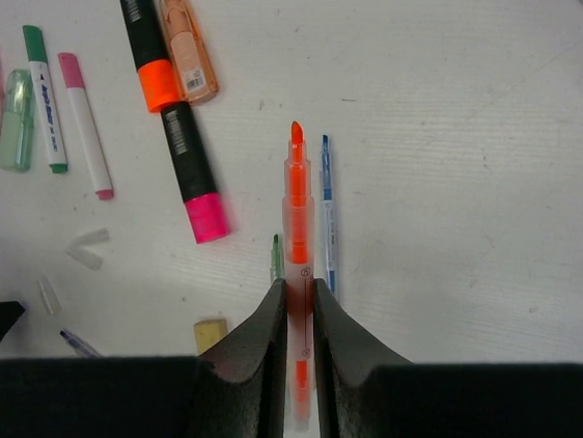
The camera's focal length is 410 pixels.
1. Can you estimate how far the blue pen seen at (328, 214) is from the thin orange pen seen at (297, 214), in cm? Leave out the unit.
16.5
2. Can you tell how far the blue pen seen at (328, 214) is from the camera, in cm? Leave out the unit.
28.6
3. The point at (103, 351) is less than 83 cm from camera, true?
Yes
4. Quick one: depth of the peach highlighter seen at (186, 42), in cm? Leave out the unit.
29.7
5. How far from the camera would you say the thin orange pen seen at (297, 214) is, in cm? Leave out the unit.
12.3
